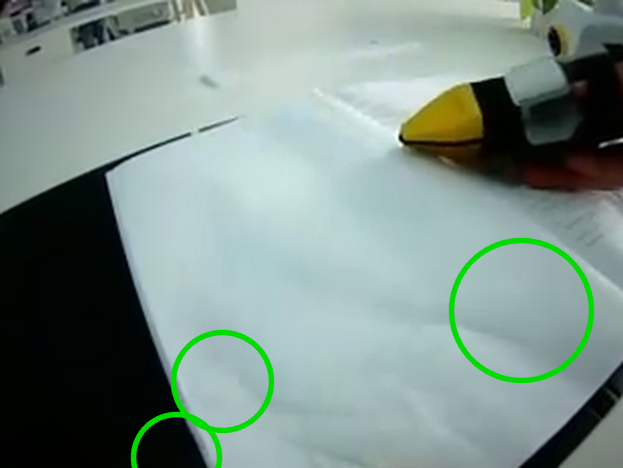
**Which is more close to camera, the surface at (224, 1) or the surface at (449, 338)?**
surface at (449, 338)

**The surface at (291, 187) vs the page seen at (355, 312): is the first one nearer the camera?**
no

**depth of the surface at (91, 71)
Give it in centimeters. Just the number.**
59.8

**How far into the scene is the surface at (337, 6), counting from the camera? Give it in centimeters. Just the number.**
88.3

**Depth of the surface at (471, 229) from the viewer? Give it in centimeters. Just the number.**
20.0

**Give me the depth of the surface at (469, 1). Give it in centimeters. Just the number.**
114.9

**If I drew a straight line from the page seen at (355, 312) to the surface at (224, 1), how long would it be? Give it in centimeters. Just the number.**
293.9

